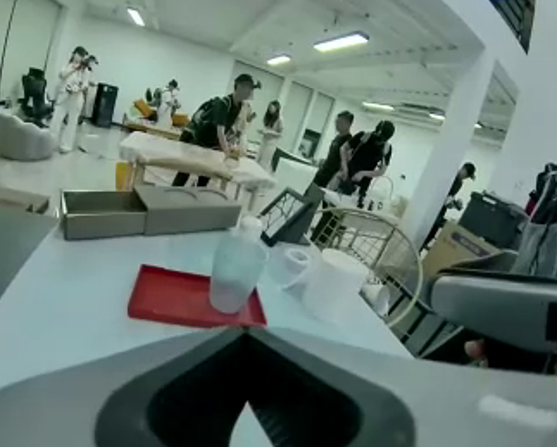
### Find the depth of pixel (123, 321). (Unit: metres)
0.29 meters

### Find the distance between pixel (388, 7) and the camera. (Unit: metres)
2.15 meters

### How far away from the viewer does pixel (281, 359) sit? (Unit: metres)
0.09 meters

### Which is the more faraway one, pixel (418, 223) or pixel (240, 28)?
pixel (240, 28)

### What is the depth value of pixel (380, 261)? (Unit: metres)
2.50 meters

